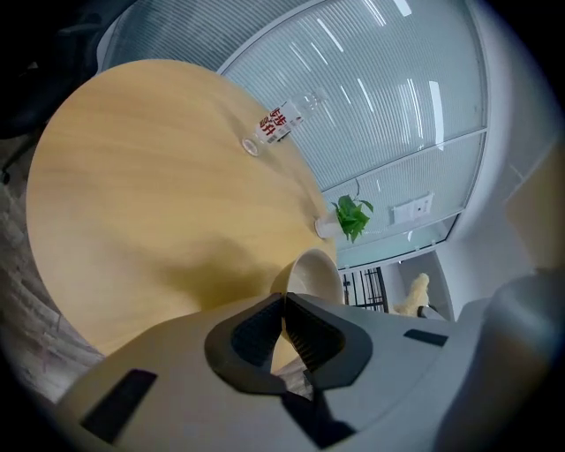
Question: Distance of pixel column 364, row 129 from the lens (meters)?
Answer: Roughly 0.631 m.

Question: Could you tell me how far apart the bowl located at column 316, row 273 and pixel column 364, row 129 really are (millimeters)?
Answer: Roughly 923 mm.

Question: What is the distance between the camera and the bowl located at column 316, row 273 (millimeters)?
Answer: Roughly 159 mm.

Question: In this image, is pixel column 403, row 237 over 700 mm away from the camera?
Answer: Yes.

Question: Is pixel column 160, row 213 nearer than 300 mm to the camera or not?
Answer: Yes.

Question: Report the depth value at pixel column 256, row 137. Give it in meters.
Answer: Roughly 0.276 m.

